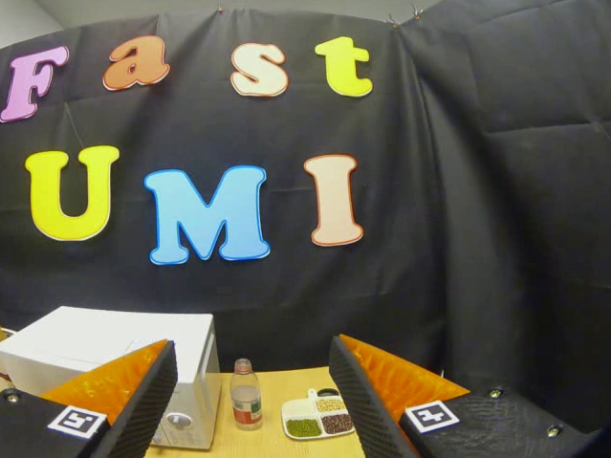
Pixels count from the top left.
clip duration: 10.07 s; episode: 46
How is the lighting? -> Bright and fairly even
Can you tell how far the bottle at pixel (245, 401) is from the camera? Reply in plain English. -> It's about 0.493 m away.
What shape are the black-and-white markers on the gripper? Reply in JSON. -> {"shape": "square"}
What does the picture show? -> A gripper with two orange-sided fingers faces a wooden table holding a white boxy object, a clear bottle and a divided white dish of grains or beans, with colourful letters spelling "Fast UMI" on a black curtain behind.
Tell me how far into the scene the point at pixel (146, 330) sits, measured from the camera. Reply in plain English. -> Its depth is about 0.523 m.
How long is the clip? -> The clip lasts 10.07 s.
